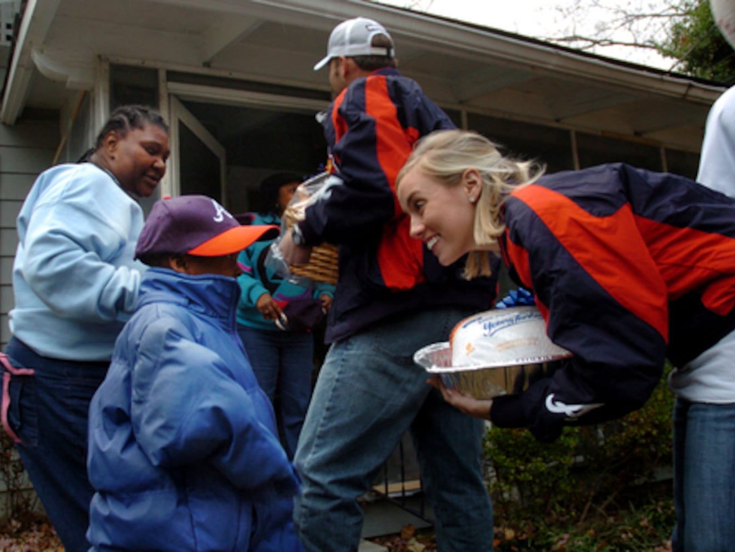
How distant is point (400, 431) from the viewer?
2449 millimetres

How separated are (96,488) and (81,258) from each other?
0.93 meters

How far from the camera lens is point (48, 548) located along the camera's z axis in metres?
4.56

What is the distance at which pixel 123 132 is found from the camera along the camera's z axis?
10.3 feet

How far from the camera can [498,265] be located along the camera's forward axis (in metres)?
2.62

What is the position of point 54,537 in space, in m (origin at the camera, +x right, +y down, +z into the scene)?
(-2.12, 1.77, 4.77)

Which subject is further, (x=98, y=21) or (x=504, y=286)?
(x=504, y=286)

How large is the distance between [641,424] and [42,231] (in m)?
4.07

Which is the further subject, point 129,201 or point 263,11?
point 263,11

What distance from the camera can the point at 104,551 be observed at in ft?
6.53

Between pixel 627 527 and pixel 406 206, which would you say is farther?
pixel 627 527

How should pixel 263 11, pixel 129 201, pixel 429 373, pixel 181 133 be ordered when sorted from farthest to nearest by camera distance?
pixel 181 133
pixel 263 11
pixel 129 201
pixel 429 373

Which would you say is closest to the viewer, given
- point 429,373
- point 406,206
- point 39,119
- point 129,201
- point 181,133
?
point 406,206

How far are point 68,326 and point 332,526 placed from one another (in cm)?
129

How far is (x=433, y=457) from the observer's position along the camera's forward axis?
2599 mm

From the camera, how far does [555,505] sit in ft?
15.7

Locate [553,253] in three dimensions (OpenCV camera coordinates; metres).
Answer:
(0.39, -0.05, 1.46)

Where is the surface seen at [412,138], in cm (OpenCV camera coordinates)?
(16, -48, 246)

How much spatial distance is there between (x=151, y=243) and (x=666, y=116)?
21.2 feet

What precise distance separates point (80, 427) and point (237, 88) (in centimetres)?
302

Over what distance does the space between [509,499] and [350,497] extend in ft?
9.17

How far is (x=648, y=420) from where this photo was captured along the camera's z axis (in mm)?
4926

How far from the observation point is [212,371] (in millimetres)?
2017
